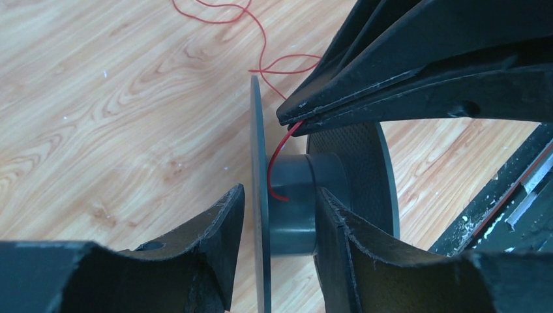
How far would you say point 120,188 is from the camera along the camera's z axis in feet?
1.002

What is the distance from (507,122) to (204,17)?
1.374ft

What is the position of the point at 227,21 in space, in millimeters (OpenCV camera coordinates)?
(-66, -170, 345)

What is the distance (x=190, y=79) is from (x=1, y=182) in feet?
0.734

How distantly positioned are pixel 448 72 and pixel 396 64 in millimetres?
16

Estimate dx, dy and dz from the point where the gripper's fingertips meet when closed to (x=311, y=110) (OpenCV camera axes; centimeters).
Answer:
(1.5, -3.9, -2.3)

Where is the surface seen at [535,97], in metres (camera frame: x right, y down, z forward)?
(0.070, -0.017, 0.077)

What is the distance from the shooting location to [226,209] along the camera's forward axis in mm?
106

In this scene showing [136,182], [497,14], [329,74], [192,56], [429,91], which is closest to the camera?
[497,14]

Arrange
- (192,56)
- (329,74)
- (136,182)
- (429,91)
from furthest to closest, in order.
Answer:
(192,56) → (136,182) → (329,74) → (429,91)

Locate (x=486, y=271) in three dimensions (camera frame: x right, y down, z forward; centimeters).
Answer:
(2.5, 1.4, 3.3)

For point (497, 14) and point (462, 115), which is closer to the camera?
point (497, 14)

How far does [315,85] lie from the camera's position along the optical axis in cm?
13.1

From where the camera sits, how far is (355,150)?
17.6cm

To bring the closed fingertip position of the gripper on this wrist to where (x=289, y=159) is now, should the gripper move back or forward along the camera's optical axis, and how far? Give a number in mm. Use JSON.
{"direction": "forward", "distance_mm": 52}

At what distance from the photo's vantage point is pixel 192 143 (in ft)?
1.054

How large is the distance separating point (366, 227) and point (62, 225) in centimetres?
33.1

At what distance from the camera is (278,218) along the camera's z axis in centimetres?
17.8

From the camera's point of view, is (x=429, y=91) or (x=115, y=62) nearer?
(x=429, y=91)

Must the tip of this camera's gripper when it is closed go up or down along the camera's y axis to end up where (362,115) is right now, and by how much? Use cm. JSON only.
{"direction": "up", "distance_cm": 3.6}

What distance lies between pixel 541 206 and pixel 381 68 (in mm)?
414

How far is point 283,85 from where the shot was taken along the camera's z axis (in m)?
0.344

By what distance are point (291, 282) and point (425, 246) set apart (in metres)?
0.168

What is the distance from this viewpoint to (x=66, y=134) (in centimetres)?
30.5

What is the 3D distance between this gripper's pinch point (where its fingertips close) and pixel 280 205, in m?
0.033

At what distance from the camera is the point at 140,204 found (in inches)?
12.05

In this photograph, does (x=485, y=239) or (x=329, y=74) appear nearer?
(x=329, y=74)
